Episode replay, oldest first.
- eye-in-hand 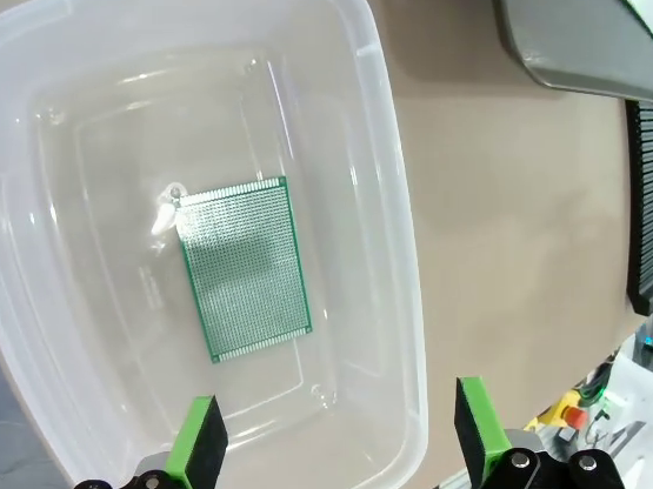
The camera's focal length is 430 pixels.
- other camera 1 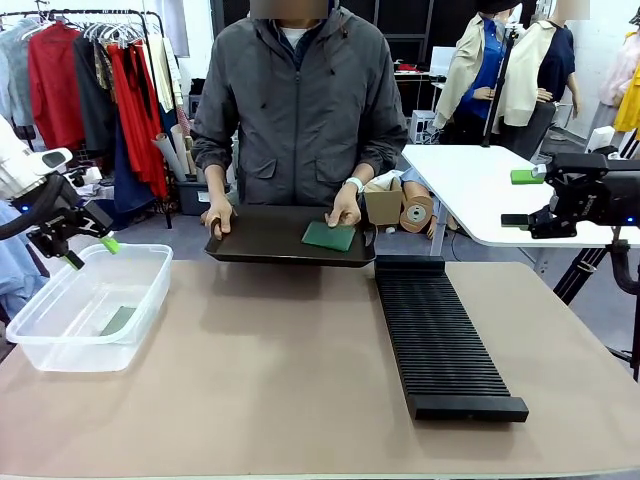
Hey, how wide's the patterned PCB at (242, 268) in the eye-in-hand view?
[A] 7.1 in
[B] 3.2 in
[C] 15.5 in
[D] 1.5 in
B

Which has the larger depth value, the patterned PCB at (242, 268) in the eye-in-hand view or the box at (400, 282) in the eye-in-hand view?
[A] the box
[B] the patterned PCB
B

